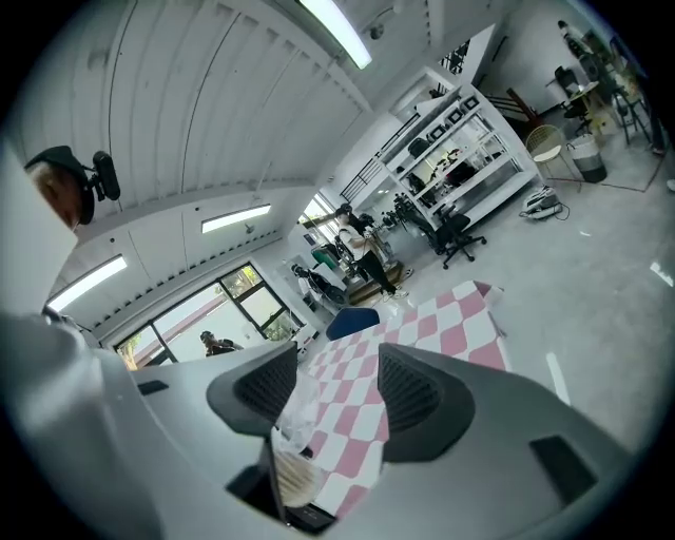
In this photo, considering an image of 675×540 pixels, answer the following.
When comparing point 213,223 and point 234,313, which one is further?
point 234,313

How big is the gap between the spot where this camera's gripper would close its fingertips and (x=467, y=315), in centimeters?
40.7

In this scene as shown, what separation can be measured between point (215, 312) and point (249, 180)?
2746 mm

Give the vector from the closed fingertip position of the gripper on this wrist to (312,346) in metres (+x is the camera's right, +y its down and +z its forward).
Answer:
(-0.543, 1.731, 3.187)

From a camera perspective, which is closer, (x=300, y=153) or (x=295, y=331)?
(x=300, y=153)

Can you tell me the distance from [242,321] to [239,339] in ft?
1.312

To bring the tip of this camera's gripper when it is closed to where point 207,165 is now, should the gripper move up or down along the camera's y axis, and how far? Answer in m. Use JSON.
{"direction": "up", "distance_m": 1.214}

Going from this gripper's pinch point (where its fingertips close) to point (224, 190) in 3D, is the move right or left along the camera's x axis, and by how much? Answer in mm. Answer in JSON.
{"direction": "left", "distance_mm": 1510}

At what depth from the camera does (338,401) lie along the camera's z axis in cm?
40.1

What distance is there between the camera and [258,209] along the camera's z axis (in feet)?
7.509

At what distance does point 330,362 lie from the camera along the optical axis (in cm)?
65.2

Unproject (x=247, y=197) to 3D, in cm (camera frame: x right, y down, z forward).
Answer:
(-151.6, -115.4, 235.0)

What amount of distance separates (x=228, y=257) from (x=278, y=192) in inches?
73.25

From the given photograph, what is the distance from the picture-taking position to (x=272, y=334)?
3.440 m

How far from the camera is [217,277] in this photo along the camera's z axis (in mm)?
3144

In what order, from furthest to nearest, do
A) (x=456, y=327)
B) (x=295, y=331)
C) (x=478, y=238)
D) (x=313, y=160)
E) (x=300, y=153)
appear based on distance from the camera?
(x=295, y=331)
(x=313, y=160)
(x=300, y=153)
(x=478, y=238)
(x=456, y=327)

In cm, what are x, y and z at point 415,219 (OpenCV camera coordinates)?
(101.9, -61.1, 192.8)

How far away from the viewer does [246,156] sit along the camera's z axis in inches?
66.22

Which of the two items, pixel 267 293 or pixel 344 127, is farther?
pixel 267 293

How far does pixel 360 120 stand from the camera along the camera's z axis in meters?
2.401

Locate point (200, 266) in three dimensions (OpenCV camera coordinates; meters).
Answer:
(-2.833, 0.001, 2.710)

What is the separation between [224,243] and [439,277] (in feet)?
12.857

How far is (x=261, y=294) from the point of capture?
371.4 cm

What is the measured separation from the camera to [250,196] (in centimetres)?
239.1

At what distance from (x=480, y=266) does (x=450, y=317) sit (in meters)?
1.674

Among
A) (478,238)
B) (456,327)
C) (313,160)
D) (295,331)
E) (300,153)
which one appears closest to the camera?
(456,327)

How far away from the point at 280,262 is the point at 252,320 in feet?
5.476
